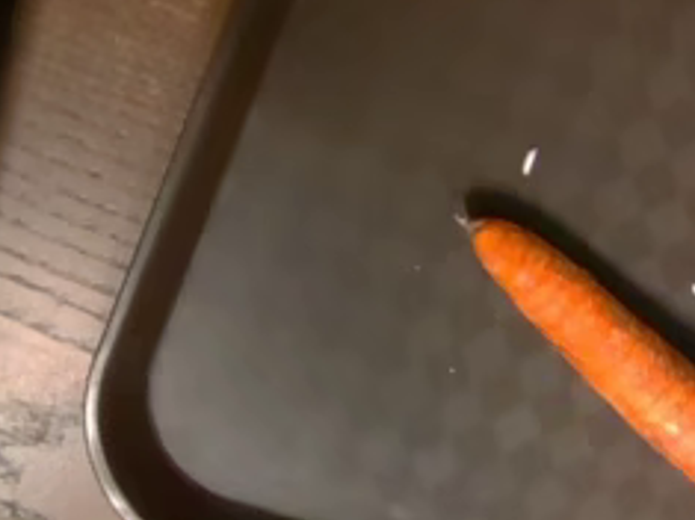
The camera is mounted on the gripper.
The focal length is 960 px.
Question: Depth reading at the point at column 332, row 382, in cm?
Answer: approximately 26.5 centimeters

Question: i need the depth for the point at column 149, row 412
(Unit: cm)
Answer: approximately 26.0 centimeters

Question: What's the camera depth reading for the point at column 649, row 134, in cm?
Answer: approximately 26.0 centimeters

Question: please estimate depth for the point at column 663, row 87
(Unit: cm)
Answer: approximately 25.8 centimeters

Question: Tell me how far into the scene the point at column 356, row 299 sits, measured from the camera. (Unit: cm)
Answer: approximately 26.0 centimeters

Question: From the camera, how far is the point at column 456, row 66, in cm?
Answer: approximately 25.0 centimeters

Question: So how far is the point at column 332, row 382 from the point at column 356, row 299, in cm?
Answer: approximately 2.4 centimeters

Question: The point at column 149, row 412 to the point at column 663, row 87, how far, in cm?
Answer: approximately 16.5 centimeters

